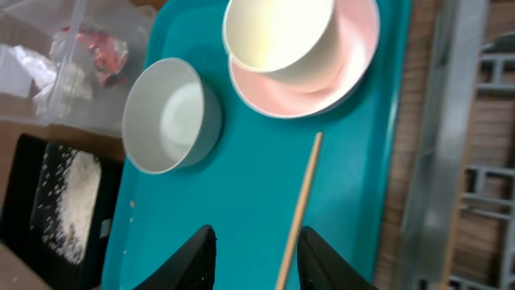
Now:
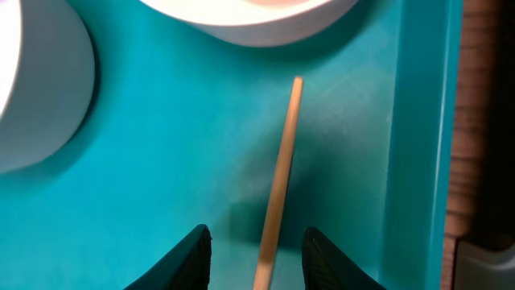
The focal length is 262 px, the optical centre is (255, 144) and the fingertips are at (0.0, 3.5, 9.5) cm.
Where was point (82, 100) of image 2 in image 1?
[216, 134]
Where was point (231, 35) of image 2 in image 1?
[284, 120]
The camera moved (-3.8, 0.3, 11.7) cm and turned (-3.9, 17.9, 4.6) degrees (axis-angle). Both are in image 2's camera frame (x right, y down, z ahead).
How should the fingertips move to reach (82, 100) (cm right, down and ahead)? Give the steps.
In image 1: (216, 134)
Lens distortion: too large to triangulate
Estimated depth ≈ 13.0 cm
Right of the camera = (x − centre x) × depth / focal length = (82 − 255) × 13.0 / 262 = -8.6 cm
Down from the camera = (y − centre y) × depth / focal length = (100 − 144) × 13.0 / 262 = -2.2 cm
From the fingertips = (right, down, depth) − fingertips = (-8.6, -2.2, 13.0) − (0.0, 3.5, 9.5) = (-8.6, -5.7, 3.5) cm
Would the fingertips close on that exact spot? no
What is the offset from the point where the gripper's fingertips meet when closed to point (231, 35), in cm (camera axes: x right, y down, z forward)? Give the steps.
In image 1: (284, 120)
Lens distortion: small
Without the rotation = (284, 120) rotated by (3.9, -17.9, -4.6) degrees = (198, 102)
Shift in y = 102 − 35 = 67 px
Pixels from centre = 102 − 144 = -42 px
Depth = (focal length × move down − pixels from centre × move ahead) / shift = (262 × 0.3 − (-42) × 11.7) / 67 = (78.6 − (-491.4)) / 67 = 570 / 67 = 8.5 cm
Right of the camera = (x − centre x) × depth / focal length = (231 − 255) × 8.5 / 262 = -0.8 cm
Down from the camera = (y − centre y) × depth / focal length = (35 − 144) × 8.5 / 262 = -3.5 cm
From the fingertips = (right, down, depth) − fingertips = (-0.8, -3.5, 8.5) − (0.0, 3.5, 9.5) = (-0.8, -7.0, -1.0) cm
Would the fingertips close on that exact spot? no
